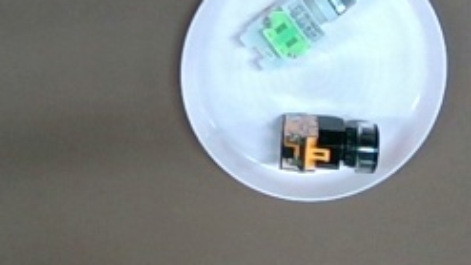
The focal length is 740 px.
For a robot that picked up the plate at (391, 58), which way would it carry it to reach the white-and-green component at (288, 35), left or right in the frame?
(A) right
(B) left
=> B
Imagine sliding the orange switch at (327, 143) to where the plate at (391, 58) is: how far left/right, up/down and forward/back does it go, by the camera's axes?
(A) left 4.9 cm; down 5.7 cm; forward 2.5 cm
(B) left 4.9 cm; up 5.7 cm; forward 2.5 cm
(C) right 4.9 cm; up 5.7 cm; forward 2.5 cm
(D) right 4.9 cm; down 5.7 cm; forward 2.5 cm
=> C
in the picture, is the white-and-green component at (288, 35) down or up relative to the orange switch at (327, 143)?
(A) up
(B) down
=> A
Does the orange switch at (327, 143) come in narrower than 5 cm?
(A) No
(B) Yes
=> B
